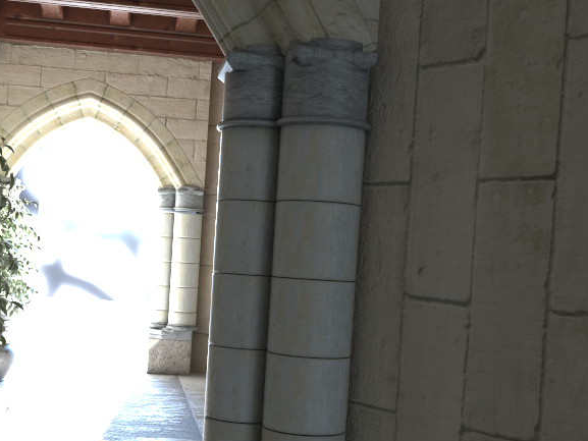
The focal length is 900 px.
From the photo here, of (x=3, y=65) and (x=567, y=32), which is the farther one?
(x=3, y=65)

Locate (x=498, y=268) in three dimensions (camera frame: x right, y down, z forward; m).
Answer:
(0.54, 0.13, 2.42)

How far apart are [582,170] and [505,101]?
0.31 m

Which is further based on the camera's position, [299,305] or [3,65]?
[3,65]

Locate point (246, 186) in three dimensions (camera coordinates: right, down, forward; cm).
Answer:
(-15, -10, 282)

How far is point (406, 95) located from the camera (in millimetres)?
2742

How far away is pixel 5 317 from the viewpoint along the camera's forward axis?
822cm

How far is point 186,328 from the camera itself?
8.33 meters

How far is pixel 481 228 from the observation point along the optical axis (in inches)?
97.5

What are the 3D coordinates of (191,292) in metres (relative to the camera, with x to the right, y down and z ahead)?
(-0.96, 0.68, 8.39)

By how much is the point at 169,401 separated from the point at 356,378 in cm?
418

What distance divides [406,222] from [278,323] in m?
0.48

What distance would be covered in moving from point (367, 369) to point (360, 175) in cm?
59

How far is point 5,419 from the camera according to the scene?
18.3 feet

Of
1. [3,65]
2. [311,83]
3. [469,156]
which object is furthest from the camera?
[3,65]

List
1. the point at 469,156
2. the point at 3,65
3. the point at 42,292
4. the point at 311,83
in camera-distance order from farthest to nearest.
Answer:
the point at 42,292, the point at 3,65, the point at 311,83, the point at 469,156

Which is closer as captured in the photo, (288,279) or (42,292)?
(288,279)

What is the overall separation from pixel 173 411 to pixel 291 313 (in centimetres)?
387

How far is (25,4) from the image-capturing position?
809 cm

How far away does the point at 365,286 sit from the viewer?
9.21 ft

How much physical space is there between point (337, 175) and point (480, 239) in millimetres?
471

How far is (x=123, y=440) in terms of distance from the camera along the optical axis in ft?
17.0

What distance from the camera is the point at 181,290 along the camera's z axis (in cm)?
835
